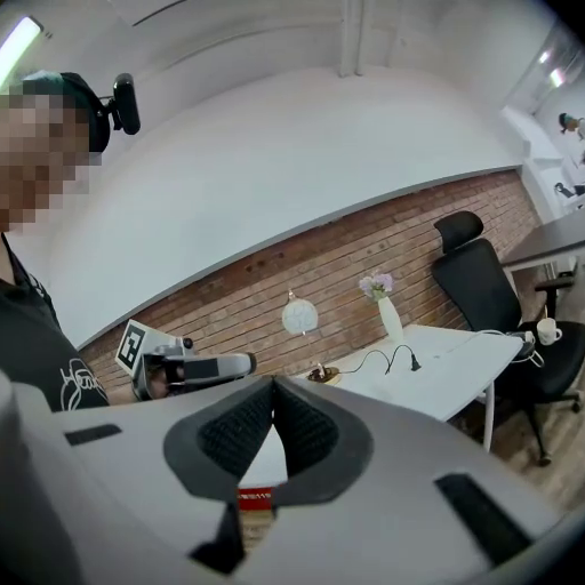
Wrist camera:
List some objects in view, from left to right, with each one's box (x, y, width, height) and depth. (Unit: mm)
- purple flower: [359, 273, 35, 27]; 686 mm
- white vase: [377, 297, 27, 49]; 677 mm

